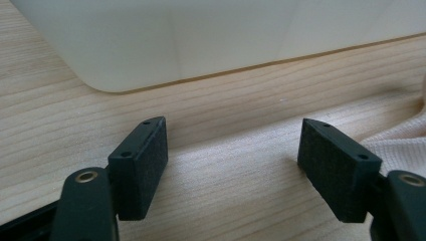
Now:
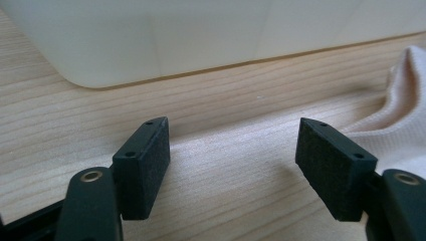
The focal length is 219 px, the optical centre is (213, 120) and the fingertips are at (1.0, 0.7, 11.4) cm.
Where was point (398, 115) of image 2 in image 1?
out of view
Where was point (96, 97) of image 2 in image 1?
[116, 102]
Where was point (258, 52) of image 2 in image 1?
[281, 53]
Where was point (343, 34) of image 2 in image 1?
[372, 31]
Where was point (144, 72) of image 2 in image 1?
[163, 75]
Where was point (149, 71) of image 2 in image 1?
[168, 74]
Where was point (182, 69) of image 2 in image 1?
[202, 71]
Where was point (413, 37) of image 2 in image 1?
out of view
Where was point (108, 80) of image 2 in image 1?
[126, 84]
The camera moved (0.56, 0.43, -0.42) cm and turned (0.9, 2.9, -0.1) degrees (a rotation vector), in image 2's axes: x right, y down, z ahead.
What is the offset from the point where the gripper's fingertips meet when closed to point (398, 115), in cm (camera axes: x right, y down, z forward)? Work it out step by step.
Same point in image 1: out of view, so can't triangulate
Depth by eye ≈ 12.0 cm
Right of the camera ≈ 10.3 cm
Down from the camera ≈ -0.3 cm
From the fingertips = (right, down, depth) - fingertips = (10.3, -0.3, 12.0) - (1.0, 0.7, 11.4) = (9.3, -1.0, 0.6) cm
Between the fingers? no
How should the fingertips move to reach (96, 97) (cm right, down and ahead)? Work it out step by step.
Same point in image 1: (116, 102)
Lens distortion: small
With the camera's turn undone = (116, 102) rotated by (-0.9, -2.9, 0.1) degrees = (103, 105)
Parallax in y = 105 - 97 = 8 px, too small to triangulate
Depth by eye ≈ 12.4 cm
Right of the camera = (x - centre x) · depth / focal length = (96 - 213) · 12.4 / 219 = -6.6 cm
Down from the camera = (y - centre y) · depth / focal length = (97 - 120) · 12.4 / 219 = -1.3 cm
From the fingertips = (right, down, depth) - fingertips = (-6.6, -1.3, 12.4) - (1.0, 0.7, 11.4) = (-7.6, -2.0, 1.0) cm
Between the fingers? no
